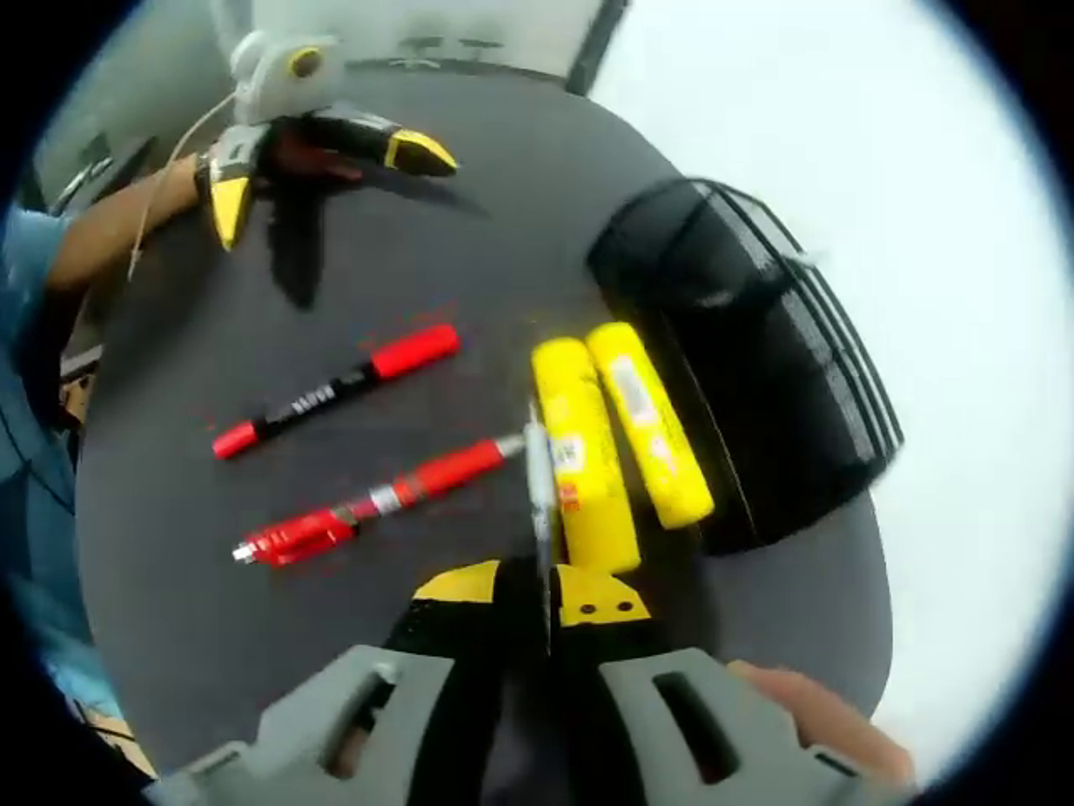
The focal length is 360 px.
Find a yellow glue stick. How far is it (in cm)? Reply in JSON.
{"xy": [594, 507], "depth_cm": 14.0}
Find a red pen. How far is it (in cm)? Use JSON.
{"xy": [307, 536], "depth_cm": 11.5}
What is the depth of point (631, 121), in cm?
51.7
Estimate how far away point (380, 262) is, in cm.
19.4
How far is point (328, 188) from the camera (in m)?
0.213
